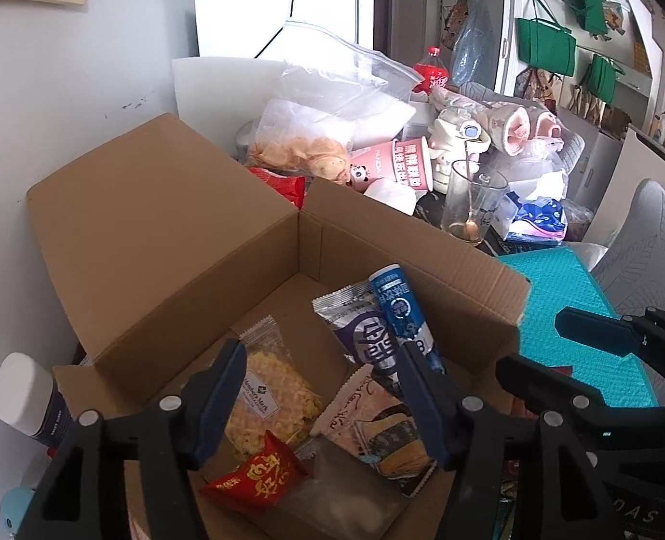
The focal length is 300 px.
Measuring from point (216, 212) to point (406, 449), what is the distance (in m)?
0.26

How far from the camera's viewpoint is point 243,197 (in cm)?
27.5

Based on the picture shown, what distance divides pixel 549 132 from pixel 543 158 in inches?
2.74

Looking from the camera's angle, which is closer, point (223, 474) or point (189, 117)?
point (223, 474)

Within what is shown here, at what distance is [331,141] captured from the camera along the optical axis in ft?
1.35

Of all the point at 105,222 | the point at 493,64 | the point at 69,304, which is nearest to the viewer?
the point at 69,304

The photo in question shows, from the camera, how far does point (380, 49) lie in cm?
287.6

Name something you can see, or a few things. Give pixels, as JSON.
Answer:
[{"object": "cloudy clear bag", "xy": [349, 497]}]

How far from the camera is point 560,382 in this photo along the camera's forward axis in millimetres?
82

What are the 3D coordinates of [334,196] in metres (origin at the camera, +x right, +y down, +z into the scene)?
(0.003, -0.068, 0.268)

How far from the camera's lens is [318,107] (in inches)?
14.35

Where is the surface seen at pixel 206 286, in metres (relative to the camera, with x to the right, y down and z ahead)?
(-0.103, 0.013, 0.227)

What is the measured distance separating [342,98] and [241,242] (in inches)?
9.66

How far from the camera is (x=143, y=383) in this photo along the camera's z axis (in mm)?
205

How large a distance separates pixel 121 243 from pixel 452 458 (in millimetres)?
268

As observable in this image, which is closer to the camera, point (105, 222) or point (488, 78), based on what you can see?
point (105, 222)

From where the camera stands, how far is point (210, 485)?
0.461 ft

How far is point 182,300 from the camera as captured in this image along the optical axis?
21.0 cm
